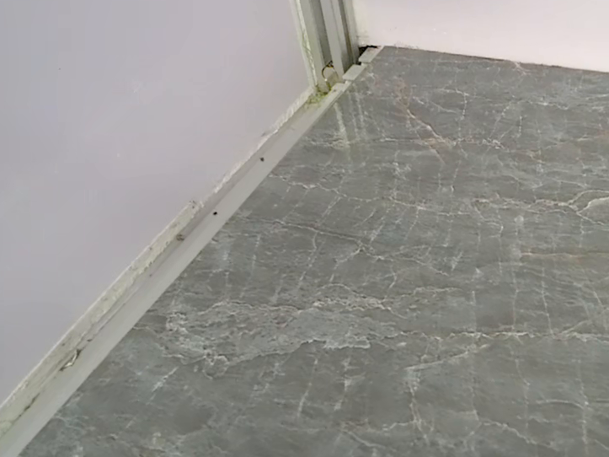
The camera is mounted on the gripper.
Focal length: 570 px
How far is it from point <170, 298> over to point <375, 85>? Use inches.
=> about 8 in
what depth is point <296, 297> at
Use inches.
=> about 11 in
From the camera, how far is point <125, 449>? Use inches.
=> about 10 in
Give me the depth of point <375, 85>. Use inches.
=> about 16 in
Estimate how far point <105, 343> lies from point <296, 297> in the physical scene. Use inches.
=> about 3 in
